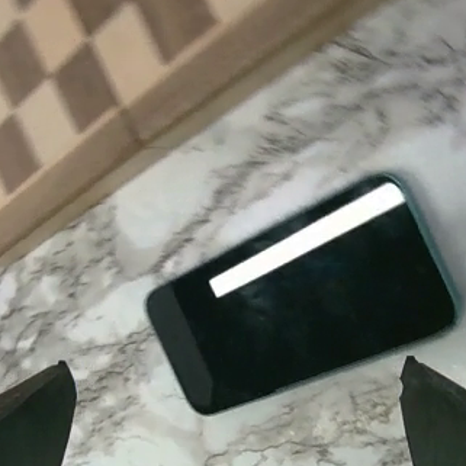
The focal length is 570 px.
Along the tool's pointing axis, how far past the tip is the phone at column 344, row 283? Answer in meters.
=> 0.078 m
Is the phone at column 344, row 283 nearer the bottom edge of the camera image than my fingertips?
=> no
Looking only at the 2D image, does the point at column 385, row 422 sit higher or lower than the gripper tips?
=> lower
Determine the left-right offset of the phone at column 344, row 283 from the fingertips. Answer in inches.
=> 1.7 in right
